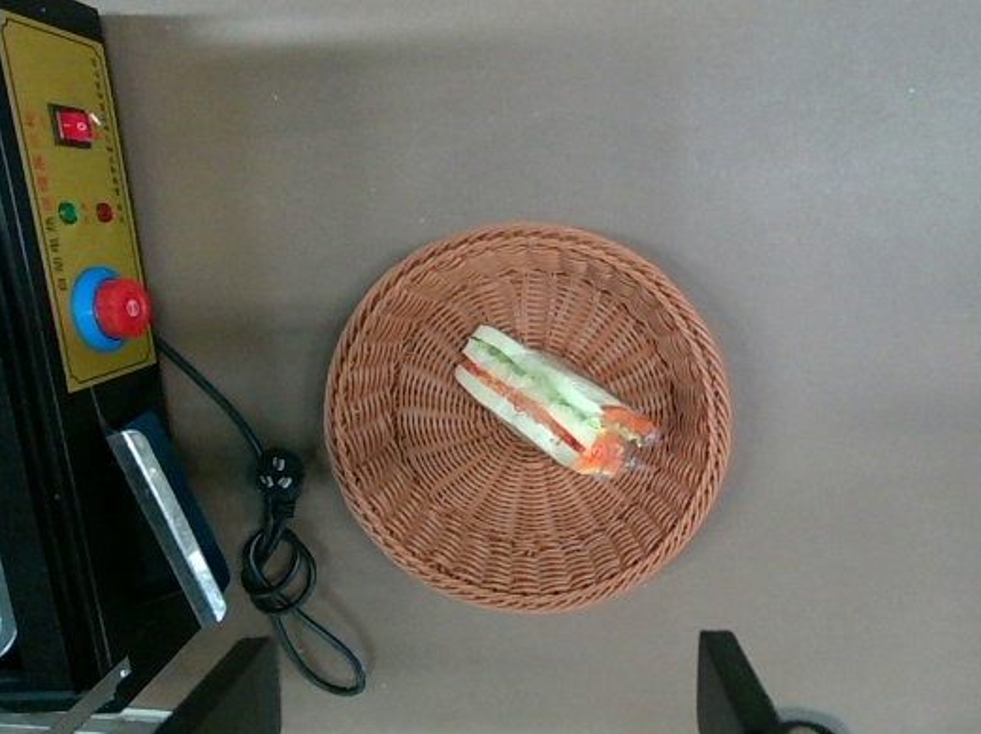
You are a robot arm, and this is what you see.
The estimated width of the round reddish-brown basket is 293mm.
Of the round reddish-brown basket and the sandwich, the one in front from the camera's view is the sandwich.
